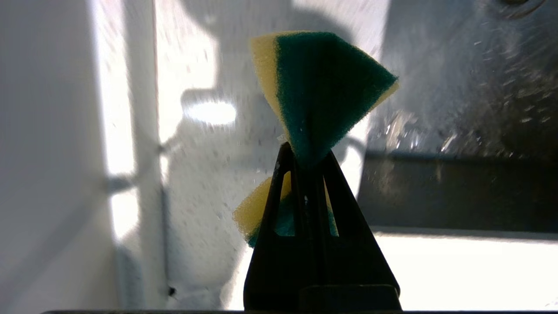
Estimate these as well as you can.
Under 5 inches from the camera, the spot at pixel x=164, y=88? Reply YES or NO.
NO
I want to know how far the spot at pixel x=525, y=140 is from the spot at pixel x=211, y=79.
I'd say 19.8 inches.
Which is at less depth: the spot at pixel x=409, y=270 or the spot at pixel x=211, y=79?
It's the spot at pixel x=211, y=79.
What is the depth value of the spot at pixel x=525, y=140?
Looks like 17.6 inches.
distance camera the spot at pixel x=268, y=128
That's 8.5 inches.
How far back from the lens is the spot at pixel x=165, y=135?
About 8.3 inches.
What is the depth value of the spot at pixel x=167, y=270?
Estimated at 9.6 inches.
